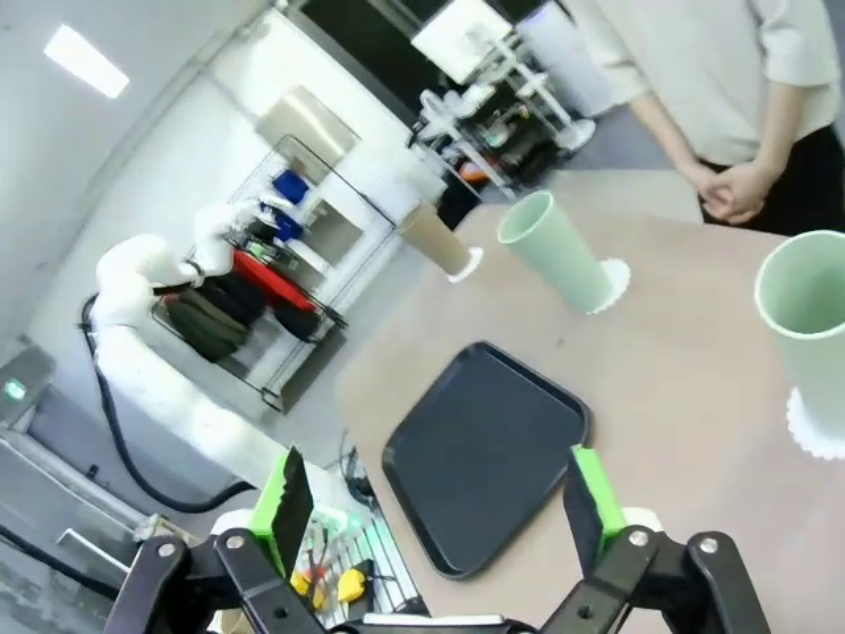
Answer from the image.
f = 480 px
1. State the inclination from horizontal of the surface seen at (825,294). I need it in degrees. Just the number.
84
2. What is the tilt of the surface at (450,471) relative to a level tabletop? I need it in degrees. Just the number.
1
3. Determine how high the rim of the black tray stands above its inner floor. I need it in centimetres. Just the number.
1.3
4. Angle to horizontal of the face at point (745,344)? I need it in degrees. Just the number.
0
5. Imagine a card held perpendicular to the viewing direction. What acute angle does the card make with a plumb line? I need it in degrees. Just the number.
24
